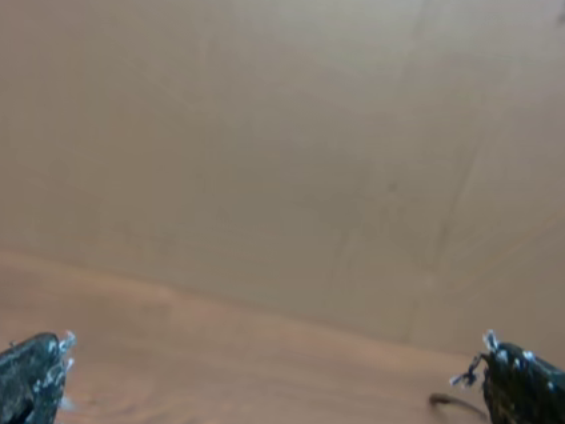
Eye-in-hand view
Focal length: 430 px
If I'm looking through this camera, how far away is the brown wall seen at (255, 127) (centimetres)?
~61 centimetres

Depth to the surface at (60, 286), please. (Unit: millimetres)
~572 millimetres

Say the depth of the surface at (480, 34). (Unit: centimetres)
~59 centimetres

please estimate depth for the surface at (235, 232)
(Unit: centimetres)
~64 centimetres

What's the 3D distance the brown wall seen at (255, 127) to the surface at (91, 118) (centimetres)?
~23 centimetres

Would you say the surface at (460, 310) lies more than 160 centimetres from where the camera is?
no

